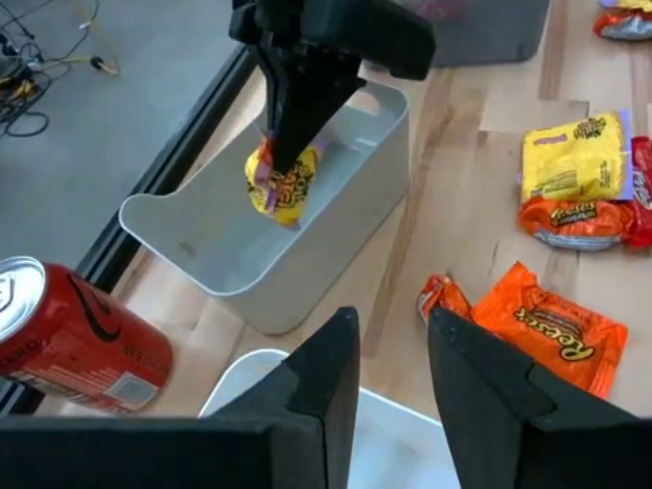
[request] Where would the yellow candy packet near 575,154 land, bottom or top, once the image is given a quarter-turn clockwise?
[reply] bottom
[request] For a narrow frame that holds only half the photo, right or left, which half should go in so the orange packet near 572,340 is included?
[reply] right
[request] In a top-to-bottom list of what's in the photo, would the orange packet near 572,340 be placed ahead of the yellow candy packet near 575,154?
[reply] no
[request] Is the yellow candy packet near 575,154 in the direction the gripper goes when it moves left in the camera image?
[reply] no
